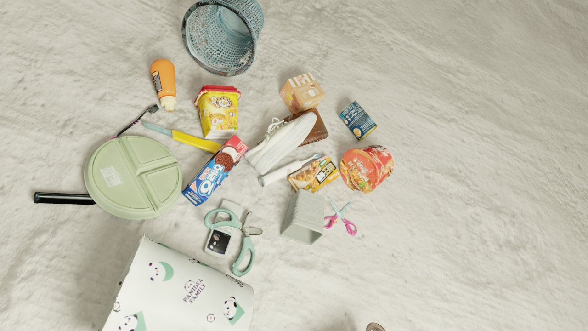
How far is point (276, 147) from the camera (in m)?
1.150
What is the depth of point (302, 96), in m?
1.274
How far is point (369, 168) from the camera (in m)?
1.199
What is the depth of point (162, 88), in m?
1.117
